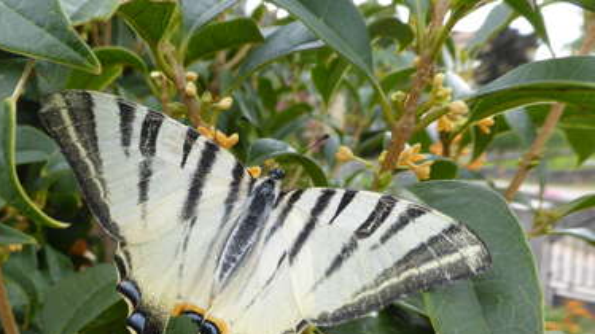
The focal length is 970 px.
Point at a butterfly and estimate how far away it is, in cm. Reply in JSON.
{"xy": [241, 240], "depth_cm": 16.5}
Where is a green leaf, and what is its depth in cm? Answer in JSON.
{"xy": [492, 309], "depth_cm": 12.9}
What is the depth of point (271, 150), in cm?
15.8
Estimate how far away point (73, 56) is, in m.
0.114
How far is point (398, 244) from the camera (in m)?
0.144
